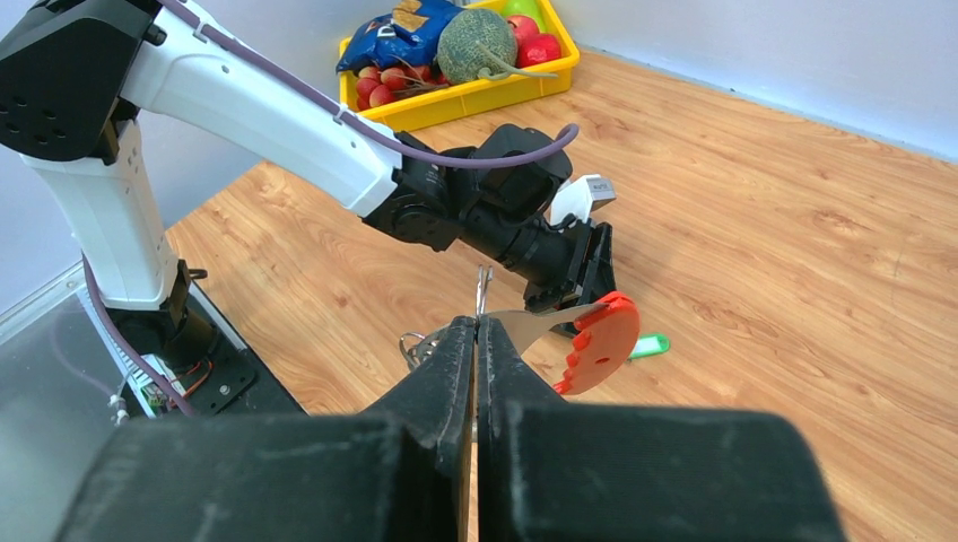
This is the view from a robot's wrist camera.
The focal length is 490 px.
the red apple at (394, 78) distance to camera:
754 millimetres.
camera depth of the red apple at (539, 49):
736 millimetres.
